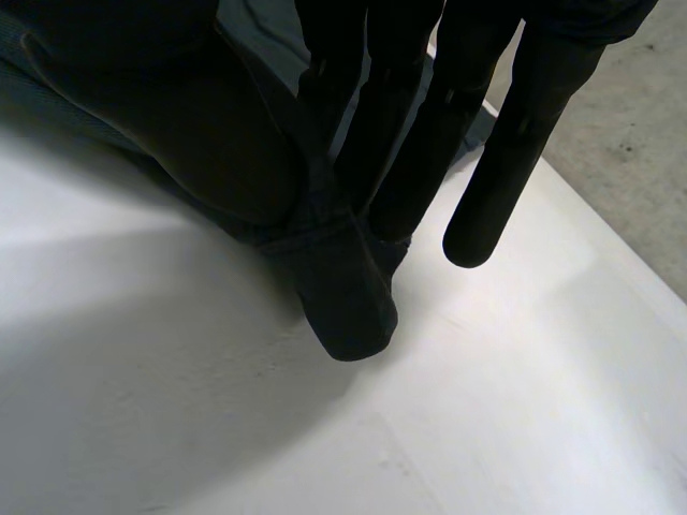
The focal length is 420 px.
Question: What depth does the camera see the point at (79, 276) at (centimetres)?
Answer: Roughly 11.0 centimetres.

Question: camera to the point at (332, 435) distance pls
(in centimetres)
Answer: Estimated at 12.1 centimetres.

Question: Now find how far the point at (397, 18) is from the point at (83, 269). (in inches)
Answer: Estimated: 4.2 inches.

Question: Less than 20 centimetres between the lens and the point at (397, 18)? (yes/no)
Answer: yes

